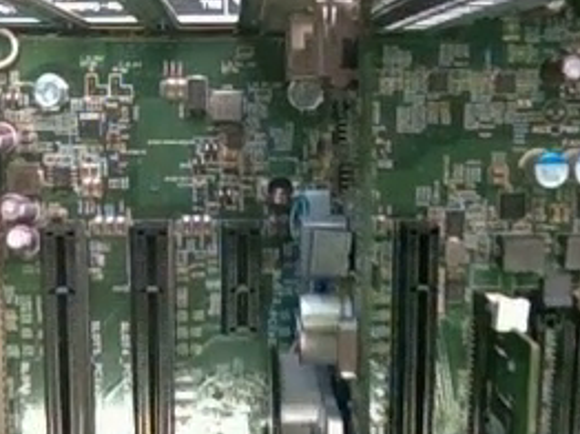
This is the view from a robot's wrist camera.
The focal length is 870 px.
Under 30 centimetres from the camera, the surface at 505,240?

Yes.

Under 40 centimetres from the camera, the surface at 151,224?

Yes.

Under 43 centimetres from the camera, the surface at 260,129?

Yes.

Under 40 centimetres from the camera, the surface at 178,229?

Yes.

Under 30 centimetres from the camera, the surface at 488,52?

Yes.

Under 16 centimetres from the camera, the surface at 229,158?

No.

